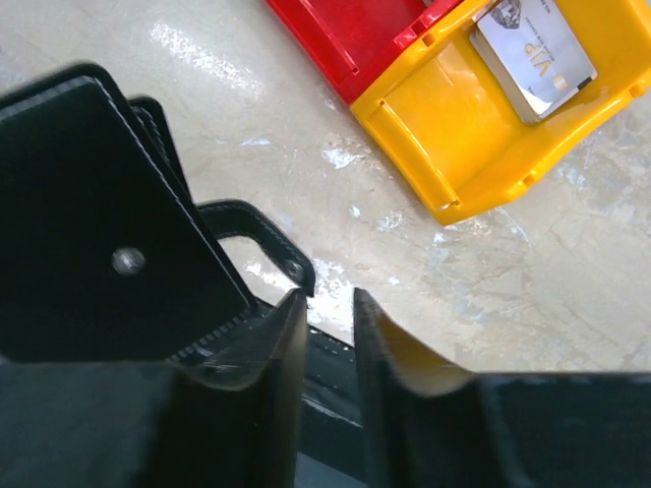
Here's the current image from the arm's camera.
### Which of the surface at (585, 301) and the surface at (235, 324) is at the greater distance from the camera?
The surface at (585, 301)

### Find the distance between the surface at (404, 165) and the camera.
Approximately 12 in

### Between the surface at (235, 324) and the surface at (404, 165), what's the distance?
Approximately 8 in

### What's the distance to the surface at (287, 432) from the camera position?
Approximately 4 in

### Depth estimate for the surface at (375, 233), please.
Approximately 14 in

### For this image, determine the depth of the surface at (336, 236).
Approximately 14 in

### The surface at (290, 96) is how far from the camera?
Approximately 13 in

